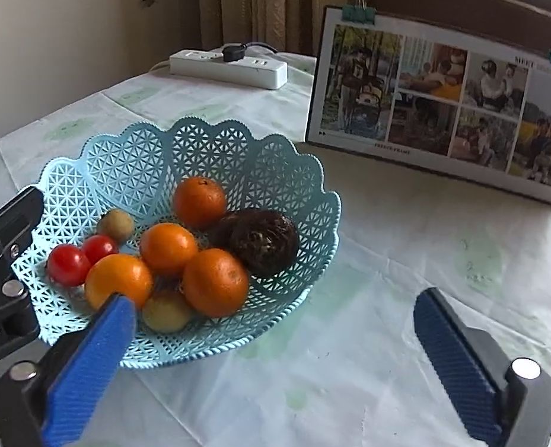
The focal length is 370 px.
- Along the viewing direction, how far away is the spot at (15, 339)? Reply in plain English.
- Looking through the camera, the spot at (15, 339) is about 8.6 centimeters away.
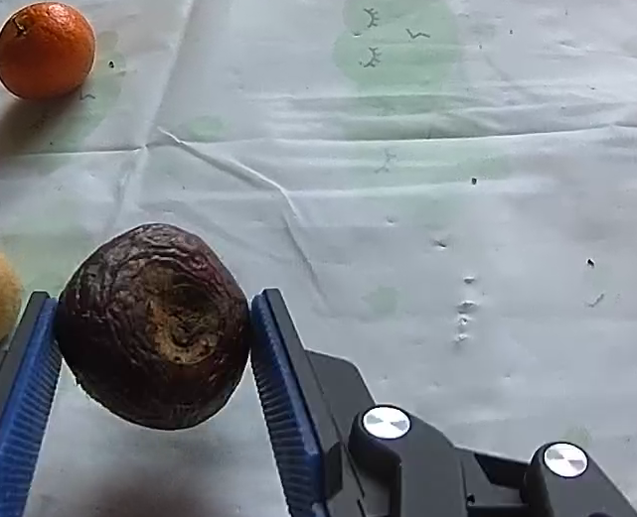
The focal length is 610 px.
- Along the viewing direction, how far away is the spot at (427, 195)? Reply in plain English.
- Looking through the camera, the spot at (427, 195) is about 16.4 centimeters away.
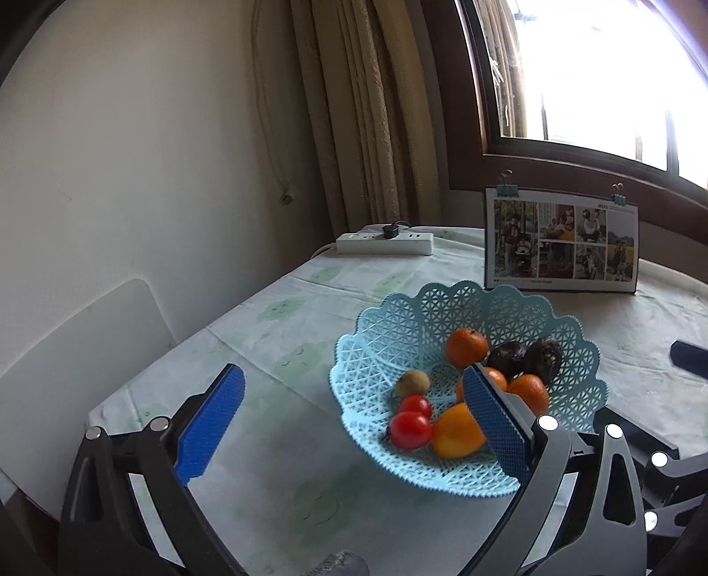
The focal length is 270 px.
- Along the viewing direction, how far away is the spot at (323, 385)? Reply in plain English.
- Looking through the camera, the spot at (323, 385) is about 24.3 centimeters away.
